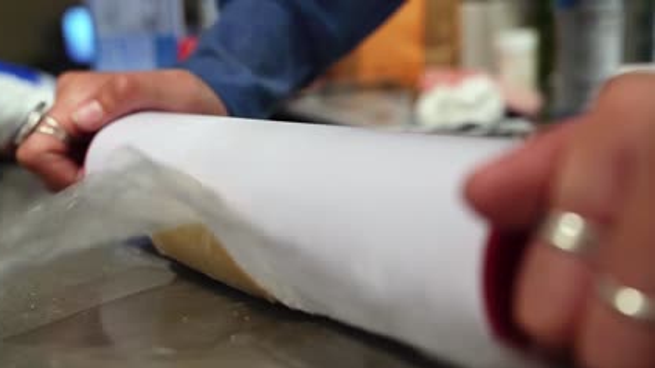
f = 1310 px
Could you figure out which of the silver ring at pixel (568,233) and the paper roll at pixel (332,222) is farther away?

the paper roll

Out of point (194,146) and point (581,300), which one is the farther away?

point (194,146)

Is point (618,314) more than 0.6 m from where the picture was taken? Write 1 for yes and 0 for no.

0

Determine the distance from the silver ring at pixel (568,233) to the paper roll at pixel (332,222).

0.136 m

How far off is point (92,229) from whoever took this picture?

0.738 m

